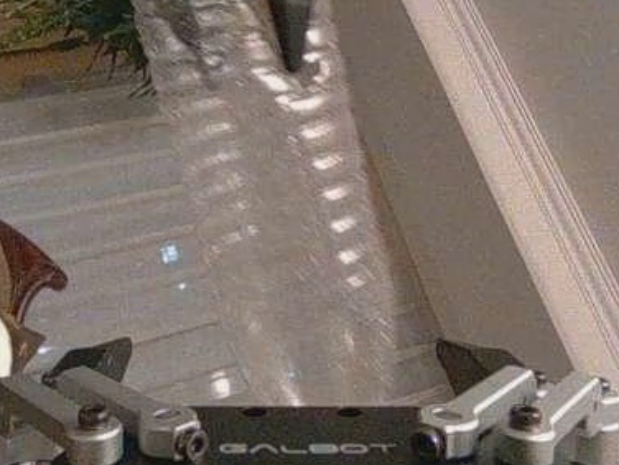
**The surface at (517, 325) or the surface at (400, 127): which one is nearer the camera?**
The surface at (517, 325)

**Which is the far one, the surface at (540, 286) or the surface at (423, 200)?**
The surface at (423, 200)

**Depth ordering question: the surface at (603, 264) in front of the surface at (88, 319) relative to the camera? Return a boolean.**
True

